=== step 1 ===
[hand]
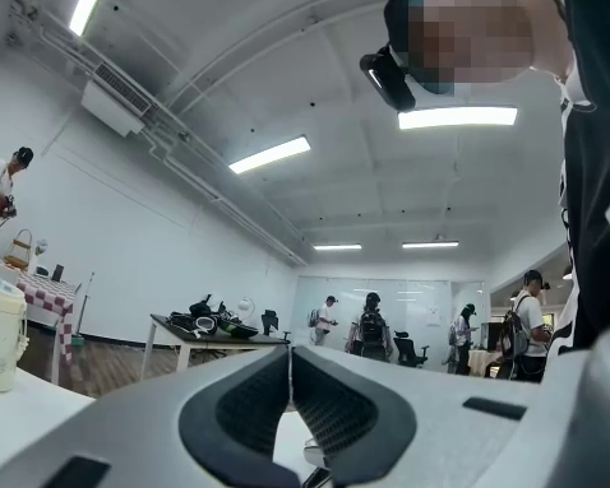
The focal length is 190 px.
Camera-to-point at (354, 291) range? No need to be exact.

Roughly 5.1 m from the viewpoint.

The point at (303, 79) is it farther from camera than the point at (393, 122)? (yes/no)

No

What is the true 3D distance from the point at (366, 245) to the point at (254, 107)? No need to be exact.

Roughly 4.4 m in a straight line.

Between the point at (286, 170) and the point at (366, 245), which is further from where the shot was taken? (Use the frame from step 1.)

My answer is the point at (366, 245).

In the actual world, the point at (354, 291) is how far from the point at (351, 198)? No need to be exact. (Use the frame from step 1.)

Somewhere around 2.5 m.

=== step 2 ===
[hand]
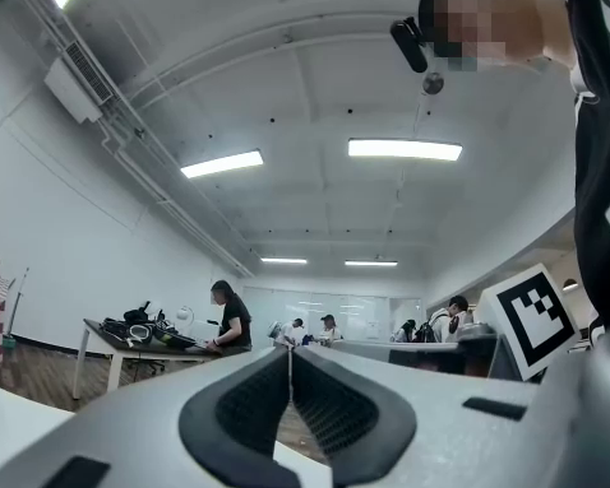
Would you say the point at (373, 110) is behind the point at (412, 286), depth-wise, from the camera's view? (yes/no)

No

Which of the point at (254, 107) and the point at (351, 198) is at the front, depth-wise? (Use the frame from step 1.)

The point at (254, 107), I think.

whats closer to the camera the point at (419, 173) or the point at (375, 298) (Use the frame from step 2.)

The point at (419, 173) sits closer.

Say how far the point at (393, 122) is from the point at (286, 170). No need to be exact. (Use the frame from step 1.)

About 2.0 m apart.

